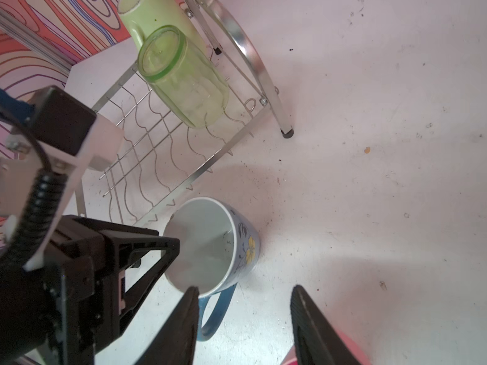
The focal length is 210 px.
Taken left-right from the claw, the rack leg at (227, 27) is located 0.9 centimetres to the left.
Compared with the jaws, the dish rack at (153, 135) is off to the left.
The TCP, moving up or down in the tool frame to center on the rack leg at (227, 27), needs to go 11.7 centimetres up.
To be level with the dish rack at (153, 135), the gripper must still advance 34.5 centimetres.
